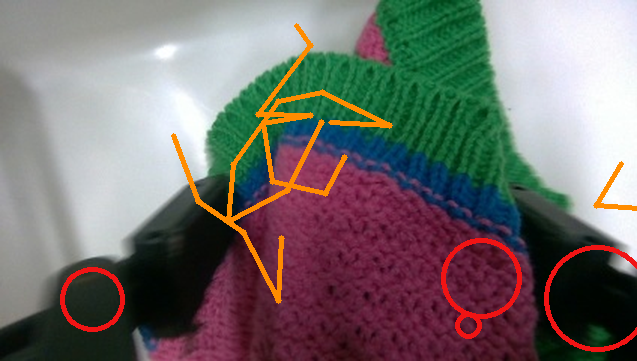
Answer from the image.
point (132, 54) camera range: 0.110 m.
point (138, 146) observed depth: 0.113 m.
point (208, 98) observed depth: 0.114 m.
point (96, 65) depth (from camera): 0.109 m.
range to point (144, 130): 0.113 m.
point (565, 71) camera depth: 0.122 m.
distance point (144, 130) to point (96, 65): 0.026 m.
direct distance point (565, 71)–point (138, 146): 0.159 m.
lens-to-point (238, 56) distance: 0.113 m.
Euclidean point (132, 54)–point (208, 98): 0.028 m.
